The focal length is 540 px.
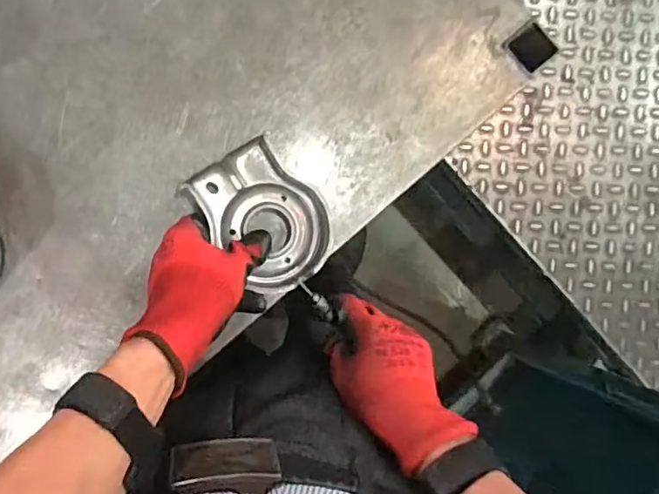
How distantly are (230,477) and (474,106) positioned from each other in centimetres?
36.7

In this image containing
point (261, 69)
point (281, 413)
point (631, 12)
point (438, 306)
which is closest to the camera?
point (281, 413)

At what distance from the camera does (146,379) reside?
0.30m

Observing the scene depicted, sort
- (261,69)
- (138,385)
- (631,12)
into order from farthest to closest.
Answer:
1. (631,12)
2. (261,69)
3. (138,385)

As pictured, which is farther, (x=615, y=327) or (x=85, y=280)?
(x=615, y=327)

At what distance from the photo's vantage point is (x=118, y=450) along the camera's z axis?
0.929 ft

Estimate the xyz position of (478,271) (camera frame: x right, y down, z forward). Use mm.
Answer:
(321, 52, 1241)

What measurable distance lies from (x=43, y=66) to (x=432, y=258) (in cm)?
97.3

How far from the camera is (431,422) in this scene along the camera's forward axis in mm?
408

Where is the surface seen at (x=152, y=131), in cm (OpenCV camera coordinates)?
(-15.6, -10.2, 45.0)

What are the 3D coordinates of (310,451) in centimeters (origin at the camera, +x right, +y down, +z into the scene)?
(-1.5, 14.0, 37.5)

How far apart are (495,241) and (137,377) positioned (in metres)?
0.97

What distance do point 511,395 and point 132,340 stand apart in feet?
3.03

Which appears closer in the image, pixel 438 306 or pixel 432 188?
pixel 432 188

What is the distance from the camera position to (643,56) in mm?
1004

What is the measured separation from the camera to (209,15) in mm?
458

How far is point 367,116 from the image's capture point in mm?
482

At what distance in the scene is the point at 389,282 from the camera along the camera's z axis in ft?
4.24

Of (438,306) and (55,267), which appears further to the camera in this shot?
(438,306)

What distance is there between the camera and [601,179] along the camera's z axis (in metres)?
1.00

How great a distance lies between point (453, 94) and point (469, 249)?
0.76 m

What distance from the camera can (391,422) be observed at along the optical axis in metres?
0.41

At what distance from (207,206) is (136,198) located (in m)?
0.07
